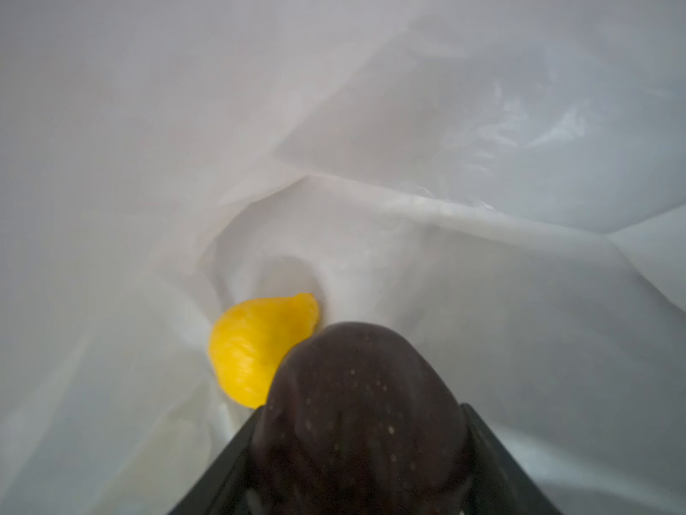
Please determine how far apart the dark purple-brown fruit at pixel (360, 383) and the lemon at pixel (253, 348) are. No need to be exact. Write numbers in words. nine centimetres
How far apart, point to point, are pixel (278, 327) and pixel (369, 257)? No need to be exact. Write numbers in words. six centimetres
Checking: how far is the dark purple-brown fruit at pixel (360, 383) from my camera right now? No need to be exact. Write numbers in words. seven centimetres
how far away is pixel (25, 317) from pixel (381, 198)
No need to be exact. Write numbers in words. thirty-nine centimetres
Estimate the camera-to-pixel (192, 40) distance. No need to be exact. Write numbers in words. twenty-eight centimetres
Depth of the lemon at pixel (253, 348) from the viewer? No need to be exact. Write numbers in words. fifteen centimetres
